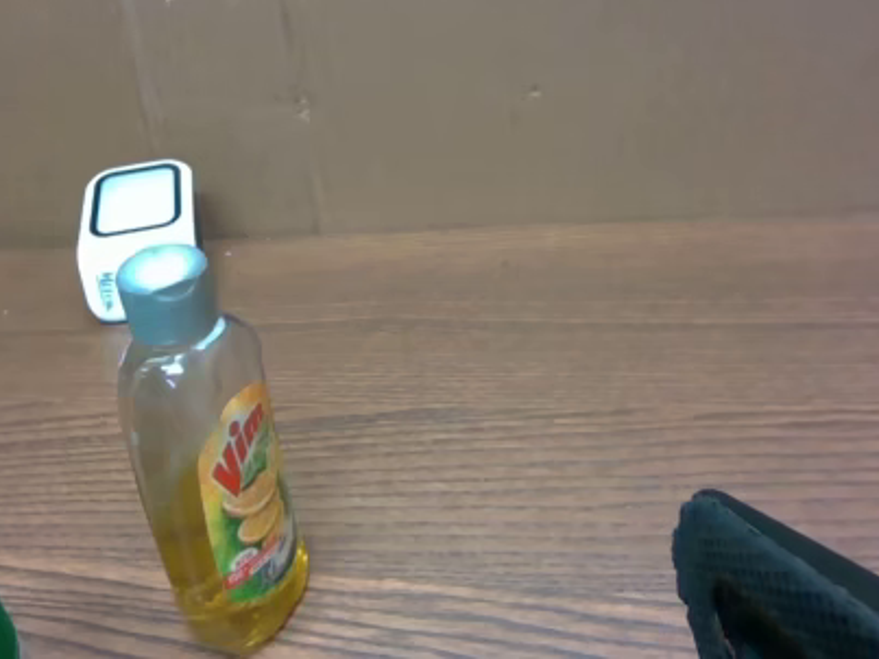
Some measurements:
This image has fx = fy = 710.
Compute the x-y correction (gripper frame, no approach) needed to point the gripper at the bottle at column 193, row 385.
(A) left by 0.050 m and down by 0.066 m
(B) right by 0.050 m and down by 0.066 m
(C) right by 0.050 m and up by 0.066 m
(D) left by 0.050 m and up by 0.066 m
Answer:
A
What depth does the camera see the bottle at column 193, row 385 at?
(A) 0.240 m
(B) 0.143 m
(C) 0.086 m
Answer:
A
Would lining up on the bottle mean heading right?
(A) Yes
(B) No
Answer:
B
